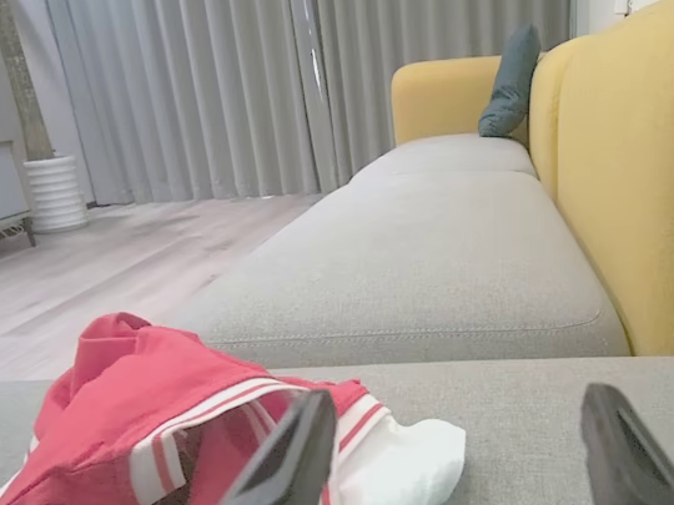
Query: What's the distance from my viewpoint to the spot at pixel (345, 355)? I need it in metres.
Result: 0.665 m
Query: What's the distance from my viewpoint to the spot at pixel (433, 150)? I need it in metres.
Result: 2.214 m
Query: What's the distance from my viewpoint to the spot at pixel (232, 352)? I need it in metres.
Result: 0.700 m
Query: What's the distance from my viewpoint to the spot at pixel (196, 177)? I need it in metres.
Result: 4.208 m
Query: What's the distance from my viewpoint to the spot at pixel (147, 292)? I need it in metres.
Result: 2.231 m
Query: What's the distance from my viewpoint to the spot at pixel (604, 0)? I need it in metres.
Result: 2.546 m
